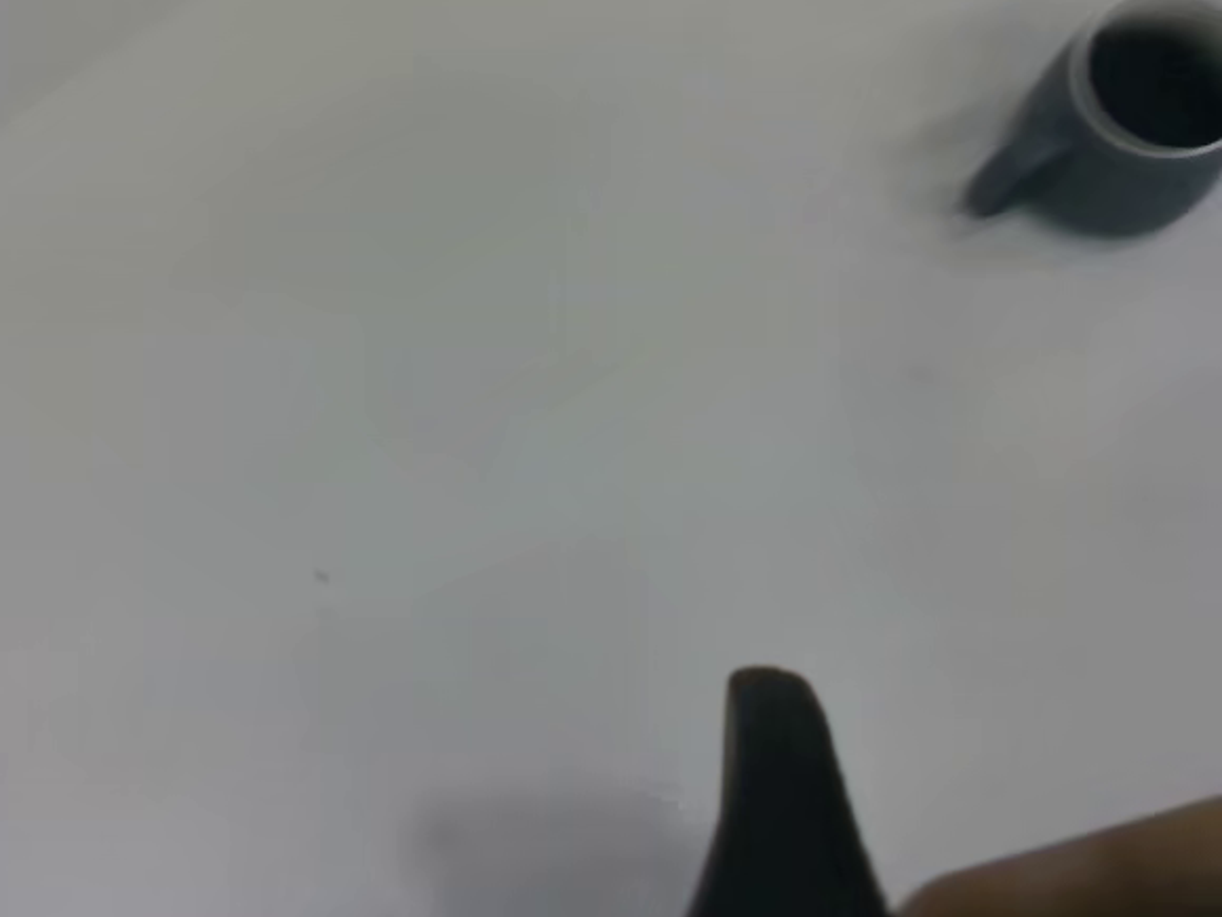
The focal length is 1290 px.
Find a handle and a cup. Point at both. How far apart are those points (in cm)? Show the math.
Handle: pixel (1018, 165), depth ≈ 59.5 cm
Cup: pixel (1111, 152), depth ≈ 55.3 cm
Gap across the image ≈ 2.5 cm
Depth gap = 59.5 − 55.3 = 4.2 cm
Distance = √(gap across the image² + depth gap²) = √(2.5² + 4.2²) = 4.9 cm
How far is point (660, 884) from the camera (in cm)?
9.0
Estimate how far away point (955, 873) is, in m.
0.56
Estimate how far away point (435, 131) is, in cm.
66.1
